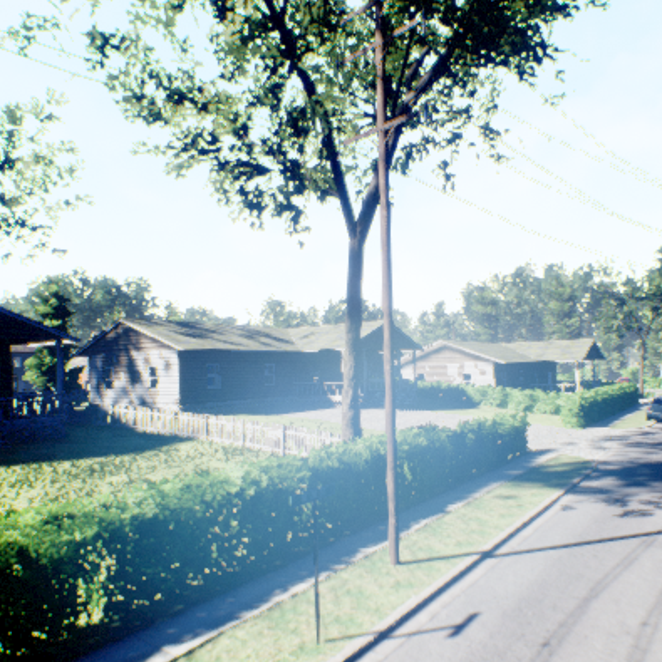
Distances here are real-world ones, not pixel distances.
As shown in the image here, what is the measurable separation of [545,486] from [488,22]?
577 inches

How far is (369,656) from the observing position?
7.35 meters

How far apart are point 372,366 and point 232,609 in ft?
166

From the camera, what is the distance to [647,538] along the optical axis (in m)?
11.4

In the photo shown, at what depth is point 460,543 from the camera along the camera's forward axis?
1159 cm

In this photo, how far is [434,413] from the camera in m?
37.3

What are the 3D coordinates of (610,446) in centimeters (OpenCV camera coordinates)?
(1365, 571, 2446)

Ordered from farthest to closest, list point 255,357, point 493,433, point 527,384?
point 527,384, point 255,357, point 493,433

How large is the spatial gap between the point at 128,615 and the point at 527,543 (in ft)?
27.5

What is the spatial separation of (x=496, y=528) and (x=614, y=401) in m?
32.7

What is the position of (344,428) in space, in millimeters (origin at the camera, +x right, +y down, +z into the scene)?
(505, 3324, 17619)

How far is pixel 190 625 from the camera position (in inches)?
333

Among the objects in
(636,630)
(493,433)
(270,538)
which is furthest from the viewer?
(493,433)

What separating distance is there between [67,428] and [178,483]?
2227 cm

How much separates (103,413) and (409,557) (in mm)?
24852

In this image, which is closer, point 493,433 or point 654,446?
point 493,433

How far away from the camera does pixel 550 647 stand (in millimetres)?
7164

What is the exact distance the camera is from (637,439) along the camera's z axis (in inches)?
1036

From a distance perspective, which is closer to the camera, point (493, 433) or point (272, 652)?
point (272, 652)

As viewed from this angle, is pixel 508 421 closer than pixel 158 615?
No

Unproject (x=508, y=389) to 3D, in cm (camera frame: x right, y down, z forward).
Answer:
(1551, 529, 4492)

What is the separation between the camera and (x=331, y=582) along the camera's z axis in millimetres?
9857

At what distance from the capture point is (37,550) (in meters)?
7.77
